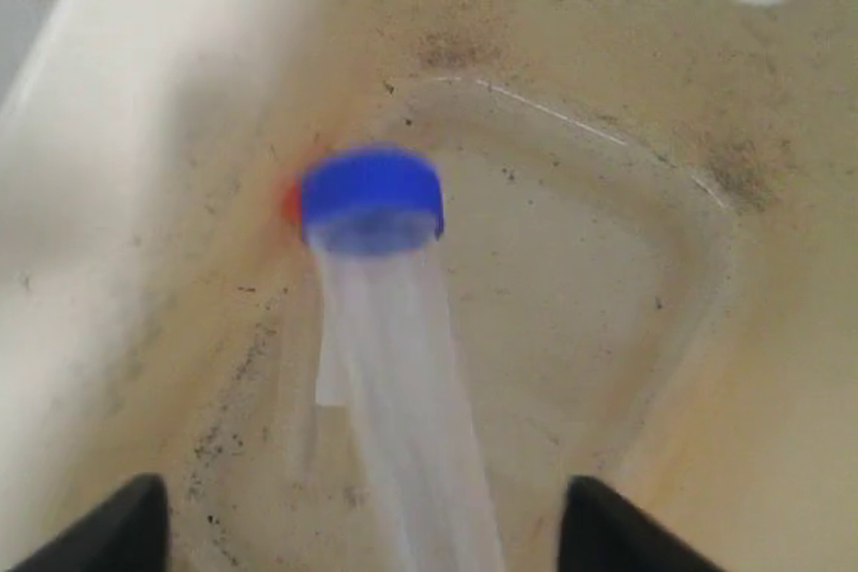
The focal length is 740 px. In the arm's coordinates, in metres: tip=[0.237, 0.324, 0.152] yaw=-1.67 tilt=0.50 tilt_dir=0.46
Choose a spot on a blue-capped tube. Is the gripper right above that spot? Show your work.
Blue-capped tube: at (404, 456)
Spot straight below the gripper: (480, 448)
Offset right in the picture ~ -0.027 m
Offset up in the picture ~ -0.003 m
Picture right, in the arm's axes = (cos(yaw), sin(yaw)) = (cos(-1.67), sin(-1.67)) = (-0.099, -0.995)
Picture up, in the arm's axes = (-sin(yaw), cos(yaw)) = (0.995, -0.099)
Move = offset right * picture right + offset up * picture up = -0.027 * (-0.099, -0.995) + (-0.003) * (0.995, -0.099) = (0.000, 0.027) m
Goal = tip + move = (0.237, 0.324) + (0.000, 0.027) = (0.237, 0.351) m
Length of the move = sqrt(0.000**2 + 0.027**2) = 0.027 m
Lined up (within 0.02 m)? 0.027 >= 0.02, so no
